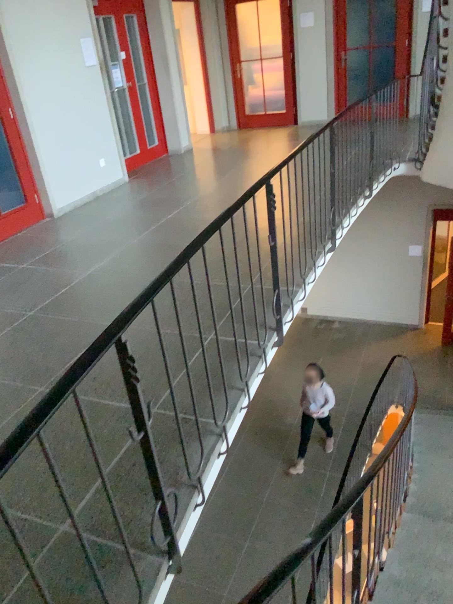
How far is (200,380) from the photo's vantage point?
8.38 ft

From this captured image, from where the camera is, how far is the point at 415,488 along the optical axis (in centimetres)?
413

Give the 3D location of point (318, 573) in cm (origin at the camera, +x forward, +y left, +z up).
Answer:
(166, -31, -92)

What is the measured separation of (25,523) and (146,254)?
8.46 feet

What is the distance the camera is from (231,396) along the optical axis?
2471 millimetres

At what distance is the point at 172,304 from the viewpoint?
6.00 ft

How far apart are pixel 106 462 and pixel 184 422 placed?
1.23 feet

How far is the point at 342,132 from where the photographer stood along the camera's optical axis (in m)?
3.94

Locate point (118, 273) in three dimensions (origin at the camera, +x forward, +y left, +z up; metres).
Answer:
(3.90, 0.84, 0.17)

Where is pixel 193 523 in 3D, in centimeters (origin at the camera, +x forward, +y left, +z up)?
(200, 13, -91)

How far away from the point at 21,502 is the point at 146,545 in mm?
544

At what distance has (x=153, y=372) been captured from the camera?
252 centimetres

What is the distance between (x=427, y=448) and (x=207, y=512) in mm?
3523

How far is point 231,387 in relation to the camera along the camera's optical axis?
2531mm

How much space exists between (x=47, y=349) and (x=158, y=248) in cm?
152

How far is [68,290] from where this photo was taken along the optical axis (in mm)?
3729

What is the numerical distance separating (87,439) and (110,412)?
0.75 ft

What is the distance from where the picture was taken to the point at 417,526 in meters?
3.46
